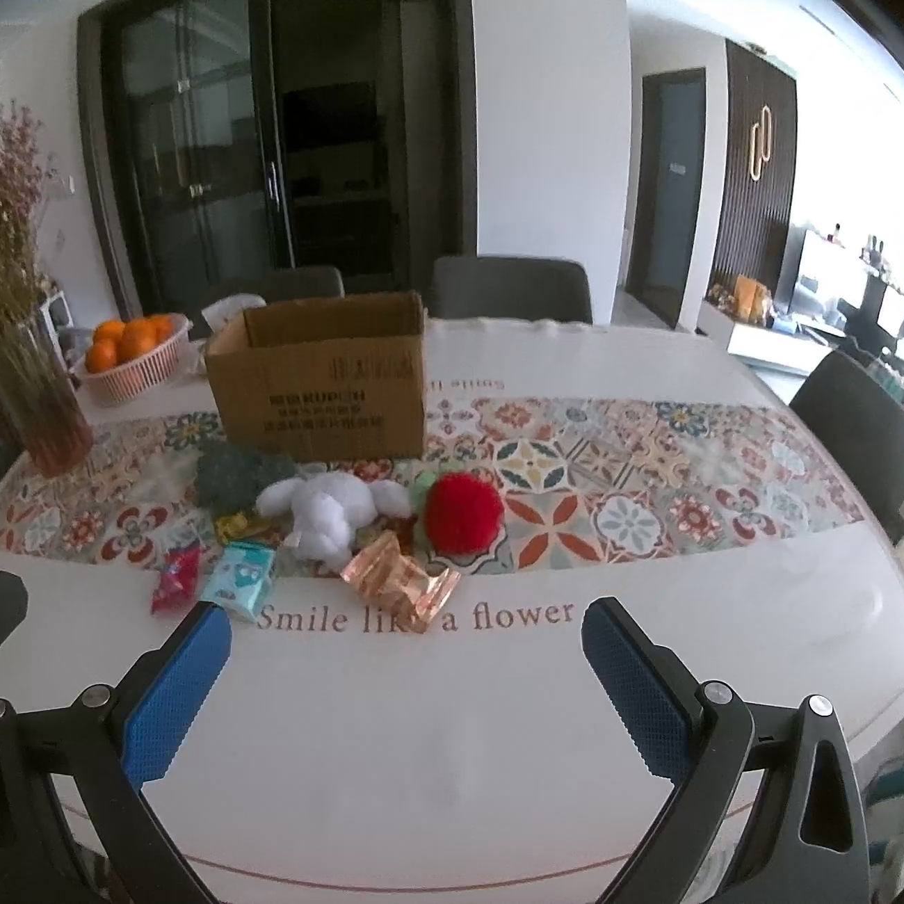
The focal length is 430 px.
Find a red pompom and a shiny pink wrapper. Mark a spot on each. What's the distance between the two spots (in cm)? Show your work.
Red pompom: pixel (462, 511), depth ≈ 36.3 cm
Shiny pink wrapper: pixel (400, 584), depth ≈ 33.7 cm
Difference in the image plane ≈ 7.8 cm
Depth difference = 36.3 − 33.7 = 2.6 cm
Total distance = √(difference in the image plane² + depth difference²) = √(7.8² + 2.6²) = 8.2 cm
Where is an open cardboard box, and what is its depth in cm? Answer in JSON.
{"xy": [323, 386], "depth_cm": 42.3}
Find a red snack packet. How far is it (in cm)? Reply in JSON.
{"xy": [175, 579], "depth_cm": 34.4}
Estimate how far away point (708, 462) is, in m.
0.468
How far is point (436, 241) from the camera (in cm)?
159.0
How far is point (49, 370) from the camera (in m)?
0.452
